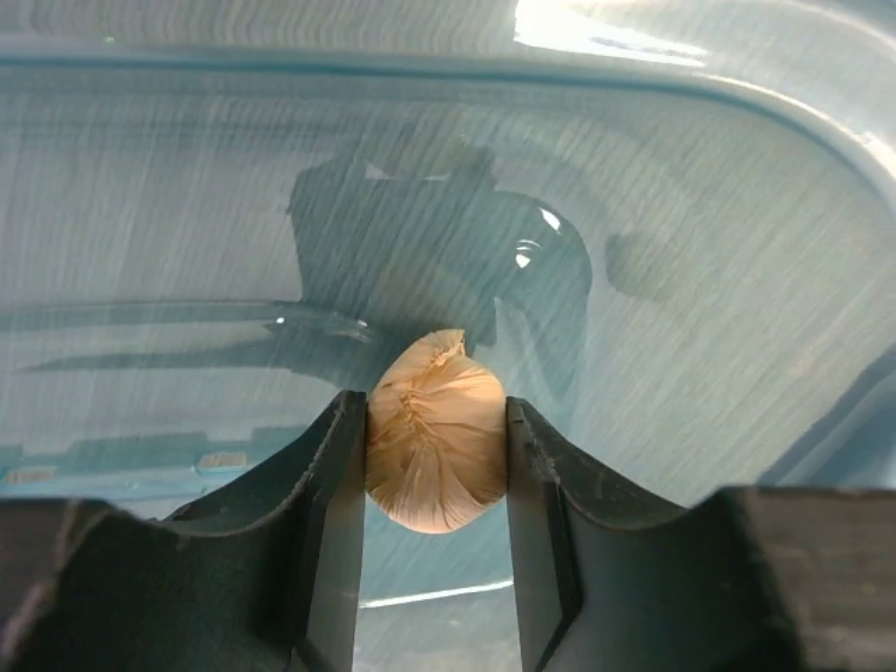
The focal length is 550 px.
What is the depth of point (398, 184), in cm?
13.5
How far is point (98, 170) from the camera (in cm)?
12.4
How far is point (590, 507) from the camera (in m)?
0.07
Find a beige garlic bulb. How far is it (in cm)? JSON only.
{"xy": [437, 426], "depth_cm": 13.1}
